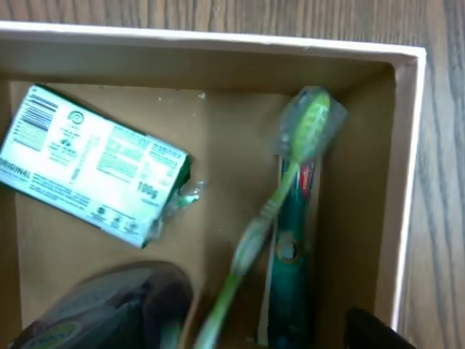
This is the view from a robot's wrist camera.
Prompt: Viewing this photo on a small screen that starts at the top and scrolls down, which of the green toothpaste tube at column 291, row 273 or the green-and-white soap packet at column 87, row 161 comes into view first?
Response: The green-and-white soap packet

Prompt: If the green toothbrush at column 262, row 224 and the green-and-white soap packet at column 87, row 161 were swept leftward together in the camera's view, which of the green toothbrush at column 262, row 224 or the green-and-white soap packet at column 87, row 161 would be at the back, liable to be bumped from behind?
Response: The green toothbrush

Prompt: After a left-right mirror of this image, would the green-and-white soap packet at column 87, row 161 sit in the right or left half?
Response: Right

